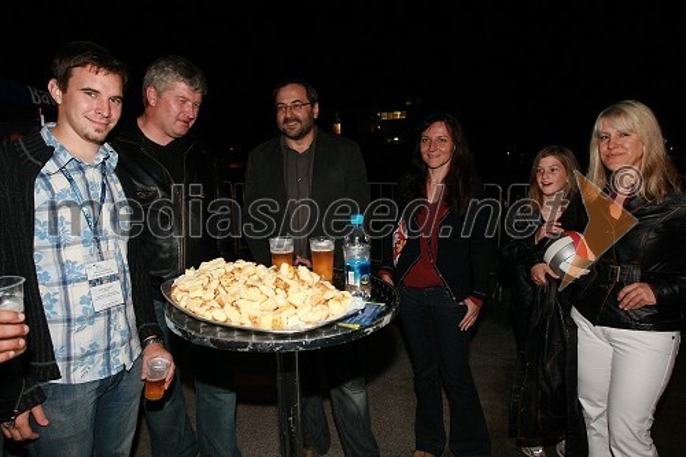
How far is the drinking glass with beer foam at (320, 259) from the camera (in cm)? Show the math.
Edge pixels: (325, 236), (325, 280)
Actual size ≈ 26.4 cm
Apparent size = 280 - 236 = 44 px
Focal length ≈ 440 px
Distance = focal length × actual size / apparent size = 440 × 26.4 / 44 = 264.0 cm
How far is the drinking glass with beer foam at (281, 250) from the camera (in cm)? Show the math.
Edge pixels: (279, 236), (279, 267)
Actual size ≈ 19.3 cm
Apparent size = 267 - 236 = 31 px
Distance = focal length × actual size / apparent size = 440 × 19.3 / 31 = 273.9 cm
